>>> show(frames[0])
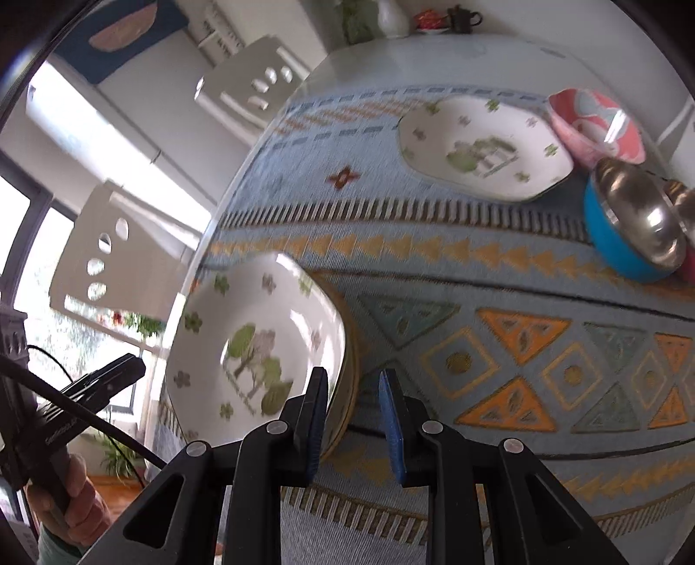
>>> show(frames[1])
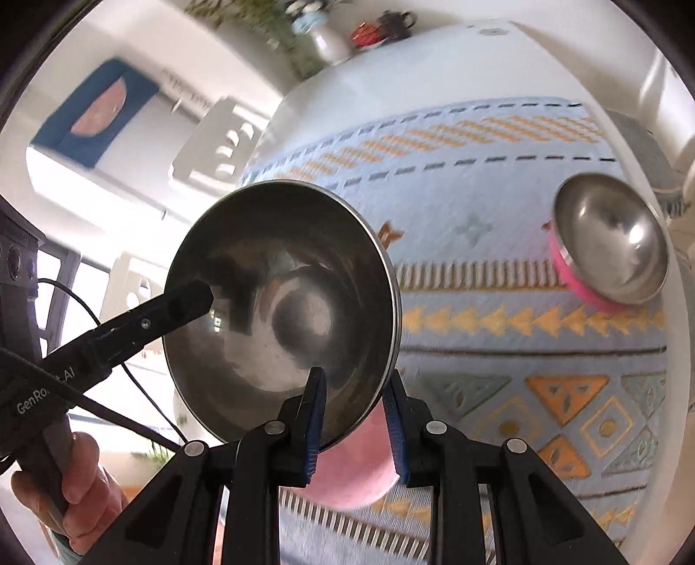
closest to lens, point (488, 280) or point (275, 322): Point (275, 322).
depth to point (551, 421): 6.6 in.
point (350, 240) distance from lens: 4.9 in.
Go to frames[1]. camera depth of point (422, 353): 9.8 in.
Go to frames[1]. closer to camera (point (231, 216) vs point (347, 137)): Point (231, 216).
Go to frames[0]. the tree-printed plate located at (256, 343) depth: 9.1 in.
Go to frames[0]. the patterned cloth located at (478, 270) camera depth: 7.9 in.
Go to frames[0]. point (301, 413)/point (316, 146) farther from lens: Point (316, 146).
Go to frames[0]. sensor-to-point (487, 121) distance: 9.2 in.
